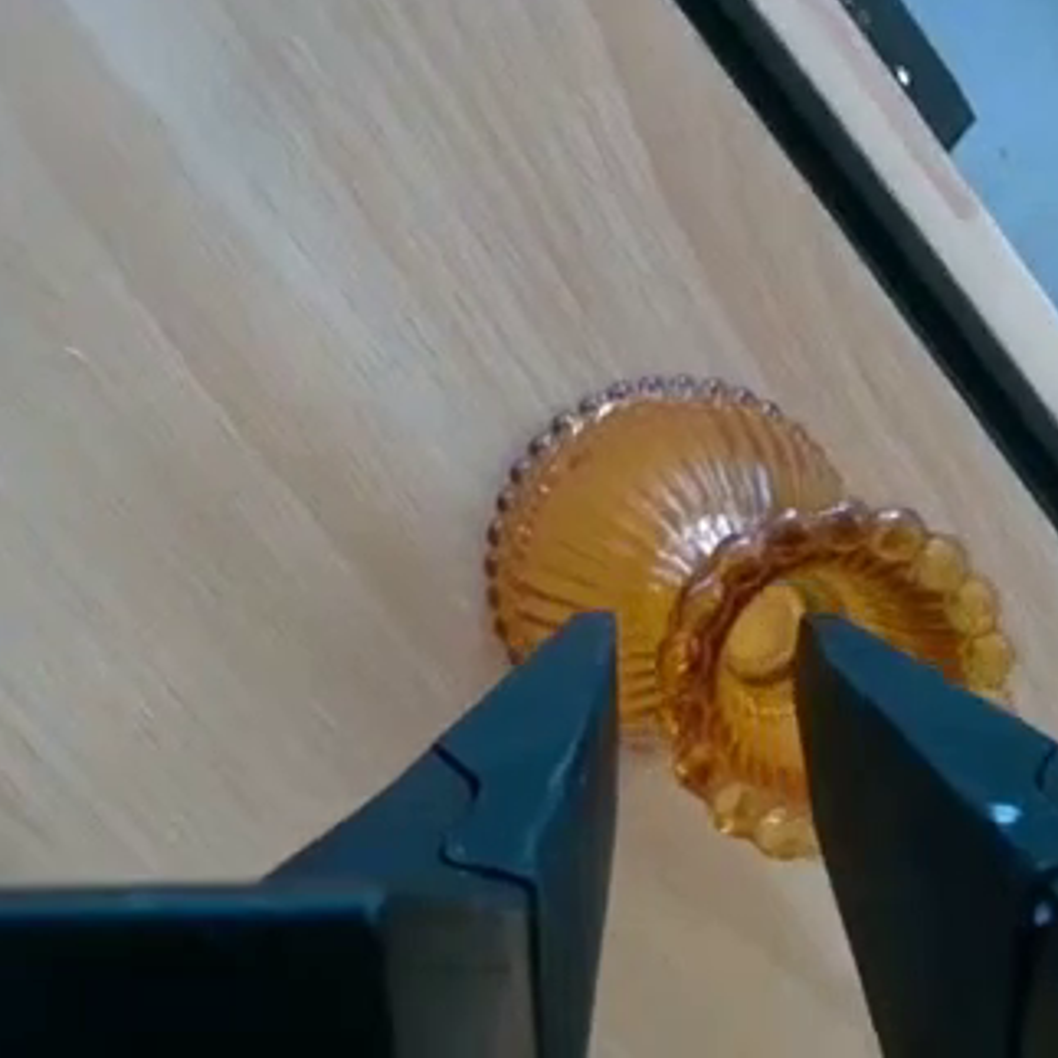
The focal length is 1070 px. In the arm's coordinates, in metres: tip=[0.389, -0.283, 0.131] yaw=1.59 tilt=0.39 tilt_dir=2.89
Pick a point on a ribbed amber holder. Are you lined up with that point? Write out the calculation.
Ribbed amber holder: pixel (679, 522)
Spot straight below the gripper: (680, 615)
Error right in the image ~ 0.003 m
Error up in the image ~ 0.012 m
Image right, in the arm's axes = (cos(yaw), sin(yaw)) = (cos(1.59), sin(1.59)) = (-0.019, 1.000)
Image up, in the arm's axes = (-sin(yaw), cos(yaw)) = (-1.000, -0.019)
Move = error right * image right + error up * image up = 0.003 * (-0.019, 1.000) + 0.012 * (-1.000, -0.019) = (-0.012, 0.003) m
New position = tip + move = (0.389, -0.283) + (-0.012, 0.003) = (0.377, -0.280) m
Distance to move = sqrt((-0.012)**2 + 0.003**2) = 0.012 m
Lined up (within 0.02 m)? 0.012 < 0.02, so yes
